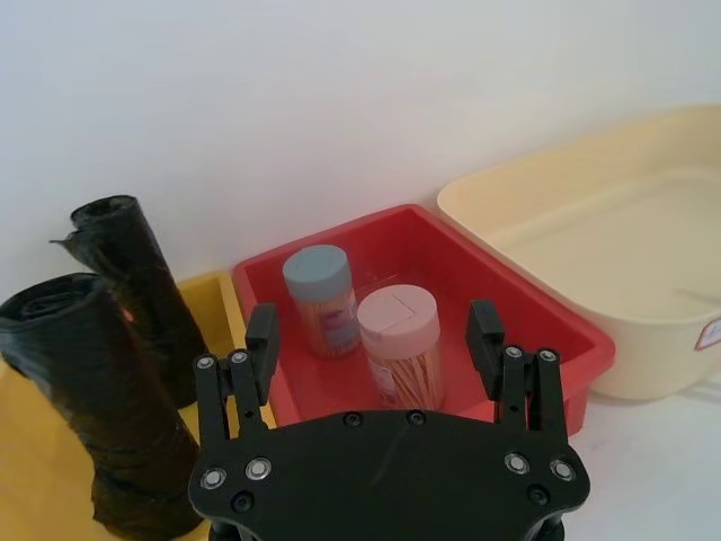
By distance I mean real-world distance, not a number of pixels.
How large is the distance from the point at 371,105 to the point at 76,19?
0.707 ft

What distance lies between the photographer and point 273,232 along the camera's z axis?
1.285 ft

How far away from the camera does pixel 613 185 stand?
1.702 ft

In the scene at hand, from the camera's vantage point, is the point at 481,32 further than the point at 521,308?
Yes

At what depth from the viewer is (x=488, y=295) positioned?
1.086 ft

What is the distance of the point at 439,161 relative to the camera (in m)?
0.431

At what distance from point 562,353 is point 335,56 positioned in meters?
0.276

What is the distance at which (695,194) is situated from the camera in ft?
1.587

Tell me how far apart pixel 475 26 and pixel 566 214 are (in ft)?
0.751

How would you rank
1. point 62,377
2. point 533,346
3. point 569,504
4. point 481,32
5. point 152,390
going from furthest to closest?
point 481,32 → point 533,346 → point 152,390 → point 62,377 → point 569,504

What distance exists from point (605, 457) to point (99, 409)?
0.923 ft

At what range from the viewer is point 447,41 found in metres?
0.386

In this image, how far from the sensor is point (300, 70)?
1.130 ft

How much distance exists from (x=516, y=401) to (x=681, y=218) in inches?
18.52

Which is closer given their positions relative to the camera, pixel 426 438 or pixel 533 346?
pixel 426 438

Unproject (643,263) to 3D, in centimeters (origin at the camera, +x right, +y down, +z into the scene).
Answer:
(27.0, -0.8, 41.8)

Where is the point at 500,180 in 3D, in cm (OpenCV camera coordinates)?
(14.2, -9.1, 44.6)

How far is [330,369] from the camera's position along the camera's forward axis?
35.6cm

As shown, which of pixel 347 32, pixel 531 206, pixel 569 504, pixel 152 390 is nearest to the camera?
pixel 569 504

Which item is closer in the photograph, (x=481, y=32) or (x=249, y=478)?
(x=249, y=478)

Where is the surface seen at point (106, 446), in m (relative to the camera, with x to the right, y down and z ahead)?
(-0.126, 0.087, 0.218)

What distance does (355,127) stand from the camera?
0.383 meters

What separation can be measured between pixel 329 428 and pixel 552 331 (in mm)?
205
